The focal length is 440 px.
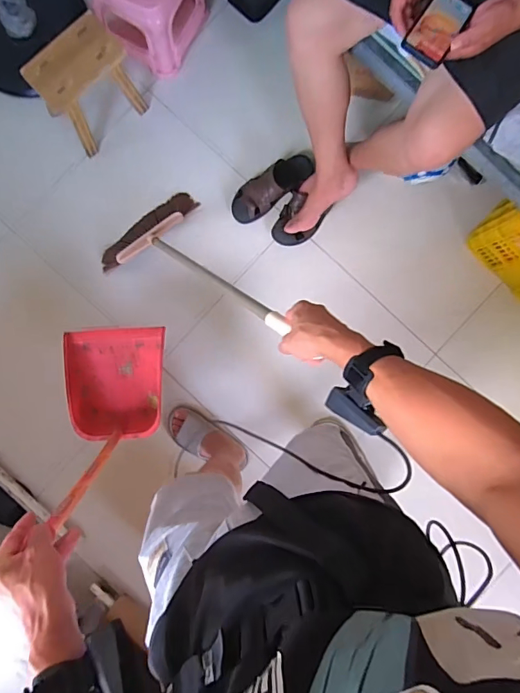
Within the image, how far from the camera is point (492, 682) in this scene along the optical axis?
0.668 ft

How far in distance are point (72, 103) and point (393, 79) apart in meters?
0.814

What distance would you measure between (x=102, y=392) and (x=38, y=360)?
0.400m

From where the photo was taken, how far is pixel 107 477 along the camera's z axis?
1.361 metres

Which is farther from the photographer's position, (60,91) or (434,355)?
(434,355)

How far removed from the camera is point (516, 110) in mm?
910

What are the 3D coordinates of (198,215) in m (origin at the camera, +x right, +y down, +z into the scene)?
(-0.192, -0.404, 1.355)

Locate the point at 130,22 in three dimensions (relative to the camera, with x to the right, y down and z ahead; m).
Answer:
(-0.360, -0.891, 1.206)

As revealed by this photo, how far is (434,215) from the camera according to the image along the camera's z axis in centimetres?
145.3

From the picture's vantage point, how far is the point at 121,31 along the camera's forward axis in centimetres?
122.0

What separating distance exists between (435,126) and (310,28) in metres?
0.314

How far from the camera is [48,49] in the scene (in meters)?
1.118

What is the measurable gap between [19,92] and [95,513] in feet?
4.337

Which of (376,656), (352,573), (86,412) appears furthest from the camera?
(86,412)

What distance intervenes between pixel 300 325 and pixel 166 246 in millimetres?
767

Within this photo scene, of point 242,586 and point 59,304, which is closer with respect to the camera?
point 242,586

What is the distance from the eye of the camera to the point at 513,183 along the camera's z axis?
38.40 inches

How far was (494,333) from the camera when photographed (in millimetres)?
1469

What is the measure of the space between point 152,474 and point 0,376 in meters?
0.581

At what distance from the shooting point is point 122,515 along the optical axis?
4.461 ft

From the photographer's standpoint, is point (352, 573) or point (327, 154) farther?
point (327, 154)

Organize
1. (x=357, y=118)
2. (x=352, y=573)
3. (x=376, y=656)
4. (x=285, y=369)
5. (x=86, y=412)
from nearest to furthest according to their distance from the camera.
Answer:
(x=376, y=656) < (x=352, y=573) < (x=86, y=412) < (x=285, y=369) < (x=357, y=118)

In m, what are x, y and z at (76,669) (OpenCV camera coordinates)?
(-0.170, 0.300, 0.392)
